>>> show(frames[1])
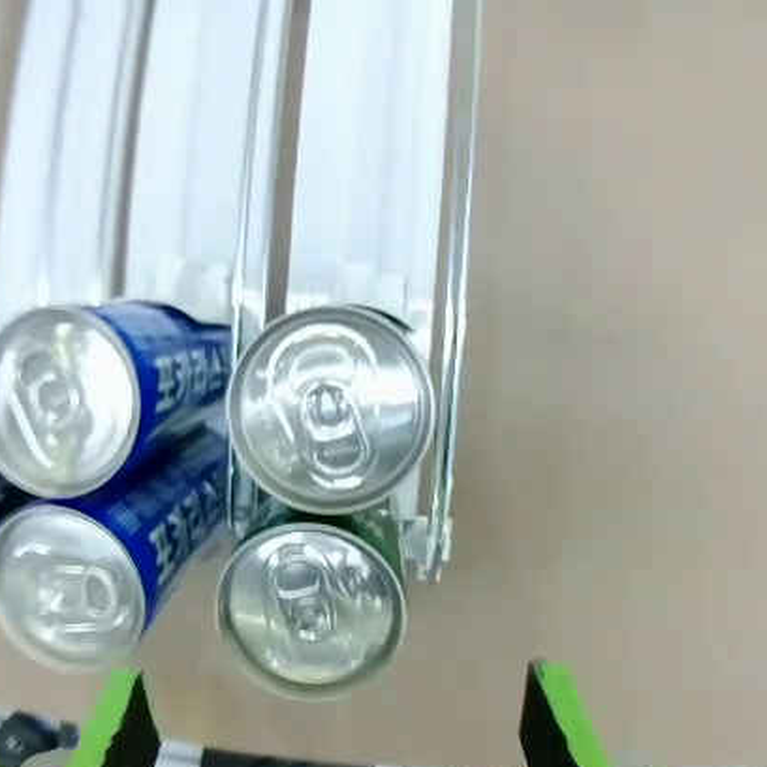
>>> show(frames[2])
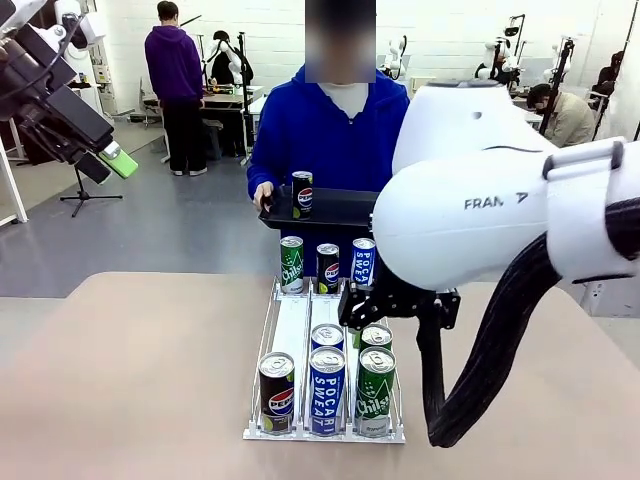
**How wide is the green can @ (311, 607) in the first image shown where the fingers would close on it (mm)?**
47 mm

